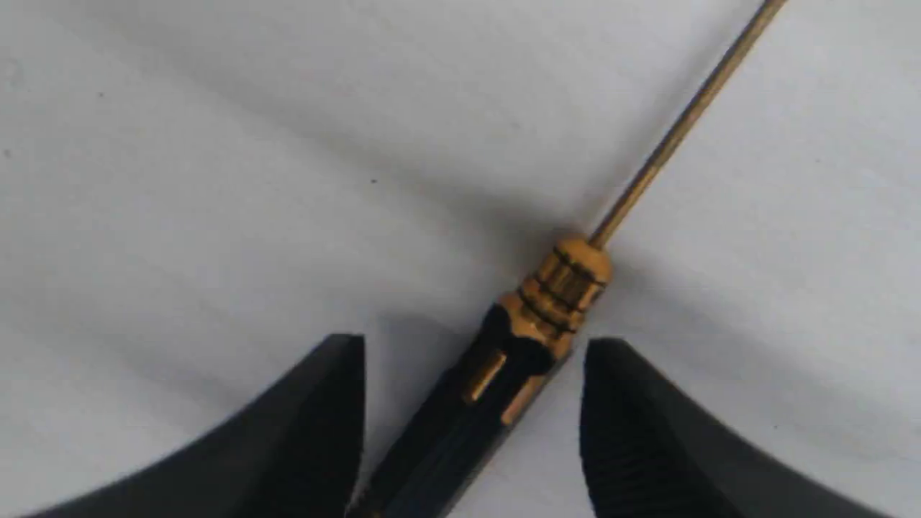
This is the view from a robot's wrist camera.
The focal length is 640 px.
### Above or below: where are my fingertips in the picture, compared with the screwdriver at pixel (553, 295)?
below

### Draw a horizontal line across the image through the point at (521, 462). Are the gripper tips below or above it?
above

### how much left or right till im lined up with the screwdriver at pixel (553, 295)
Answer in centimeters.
right 1.5 centimeters

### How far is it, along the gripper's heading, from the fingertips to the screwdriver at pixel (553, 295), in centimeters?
0.9 centimeters

